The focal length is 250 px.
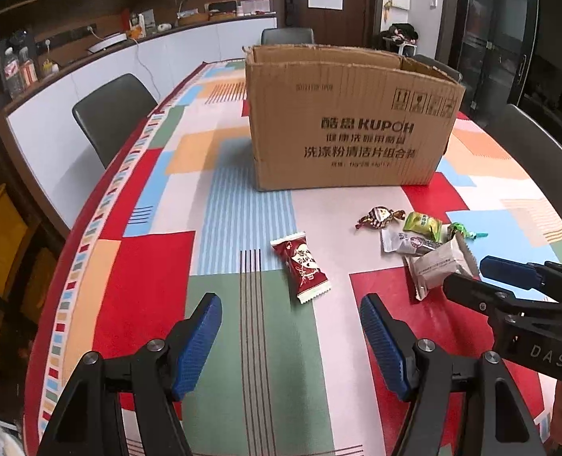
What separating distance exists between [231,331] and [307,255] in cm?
8.8

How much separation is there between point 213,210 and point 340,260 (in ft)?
0.481

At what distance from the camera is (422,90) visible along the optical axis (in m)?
0.182

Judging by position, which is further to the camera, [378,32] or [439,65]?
[378,32]

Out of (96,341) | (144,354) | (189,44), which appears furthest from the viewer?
(189,44)

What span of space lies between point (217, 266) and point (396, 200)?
213 millimetres

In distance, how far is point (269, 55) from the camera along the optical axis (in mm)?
268

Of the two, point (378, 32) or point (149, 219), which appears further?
point (378, 32)

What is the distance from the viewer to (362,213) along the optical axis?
10.07 inches

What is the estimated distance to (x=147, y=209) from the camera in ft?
0.899

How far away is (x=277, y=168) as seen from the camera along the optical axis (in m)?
0.254

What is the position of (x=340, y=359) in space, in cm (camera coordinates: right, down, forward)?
(4.4, 9.8, 16.0)

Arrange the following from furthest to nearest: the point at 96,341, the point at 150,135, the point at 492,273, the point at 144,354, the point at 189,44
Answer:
1. the point at 189,44
2. the point at 150,135
3. the point at 96,341
4. the point at 492,273
5. the point at 144,354

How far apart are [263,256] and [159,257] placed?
108 millimetres

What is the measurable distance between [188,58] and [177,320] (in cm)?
203.7

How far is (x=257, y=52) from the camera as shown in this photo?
0.866 feet

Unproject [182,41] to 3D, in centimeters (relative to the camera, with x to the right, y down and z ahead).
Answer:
(-77.5, -144.3, 137.9)

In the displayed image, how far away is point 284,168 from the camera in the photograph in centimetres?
25.5

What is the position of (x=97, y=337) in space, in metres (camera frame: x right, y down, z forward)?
(-0.174, 0.100, 0.165)

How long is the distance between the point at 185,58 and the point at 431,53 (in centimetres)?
195.8

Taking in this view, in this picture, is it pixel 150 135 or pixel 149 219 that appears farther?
pixel 150 135

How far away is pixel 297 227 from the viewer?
0.807 feet

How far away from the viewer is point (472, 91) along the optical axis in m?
1.136
